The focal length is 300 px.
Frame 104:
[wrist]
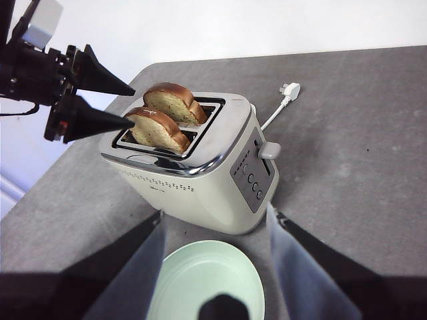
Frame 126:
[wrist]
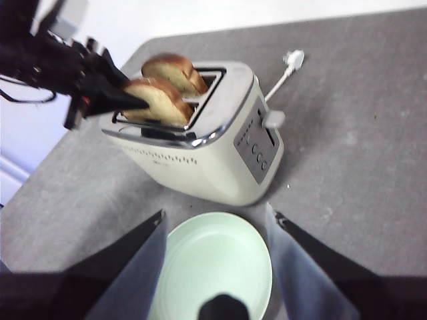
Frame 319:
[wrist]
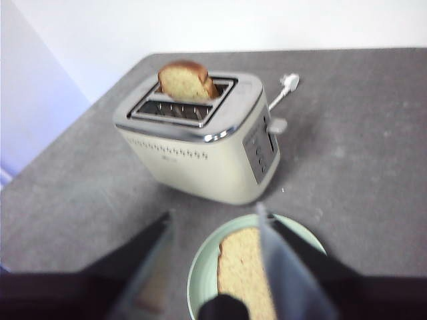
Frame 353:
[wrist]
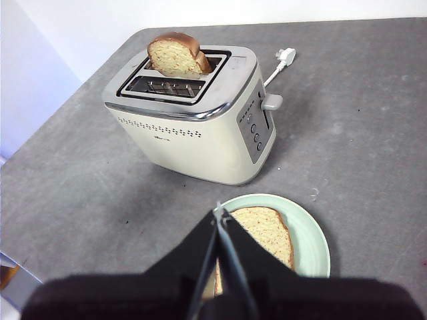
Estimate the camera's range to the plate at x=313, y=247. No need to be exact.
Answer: The plate at x=313, y=247 sits about 0.41 metres away.
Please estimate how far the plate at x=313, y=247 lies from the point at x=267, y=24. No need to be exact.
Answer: Somewhere around 0.63 metres.
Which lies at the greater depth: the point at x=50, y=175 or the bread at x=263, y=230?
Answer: The point at x=50, y=175 is further.
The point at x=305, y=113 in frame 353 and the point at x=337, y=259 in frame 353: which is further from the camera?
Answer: The point at x=305, y=113 in frame 353 is further away.
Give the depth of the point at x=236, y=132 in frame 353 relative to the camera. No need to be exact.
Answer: Depth: 0.42 metres.
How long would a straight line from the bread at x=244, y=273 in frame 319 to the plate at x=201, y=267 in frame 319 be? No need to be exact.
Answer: I'd say 0.08 metres.
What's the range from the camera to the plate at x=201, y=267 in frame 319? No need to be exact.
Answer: Looks like 0.47 metres.
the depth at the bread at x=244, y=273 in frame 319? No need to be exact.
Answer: 0.43 metres from the camera.
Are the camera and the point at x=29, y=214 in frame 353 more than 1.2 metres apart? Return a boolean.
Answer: False
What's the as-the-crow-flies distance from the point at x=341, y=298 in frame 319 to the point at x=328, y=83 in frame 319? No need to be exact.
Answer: I get 0.68 metres.
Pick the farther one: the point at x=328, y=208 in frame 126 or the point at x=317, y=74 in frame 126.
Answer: My answer is the point at x=317, y=74 in frame 126.
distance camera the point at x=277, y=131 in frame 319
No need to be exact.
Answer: Roughly 0.45 metres from the viewpoint.
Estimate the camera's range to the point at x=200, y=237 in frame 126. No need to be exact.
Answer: About 0.48 metres from the camera.
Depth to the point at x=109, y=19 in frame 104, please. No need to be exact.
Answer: Approximately 1.01 metres.
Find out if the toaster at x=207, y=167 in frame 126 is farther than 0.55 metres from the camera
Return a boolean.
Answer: False
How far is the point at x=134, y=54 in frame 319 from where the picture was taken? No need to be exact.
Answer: The depth is 1.17 metres.
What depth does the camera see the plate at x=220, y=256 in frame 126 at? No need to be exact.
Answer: The plate at x=220, y=256 in frame 126 sits about 0.45 metres away.
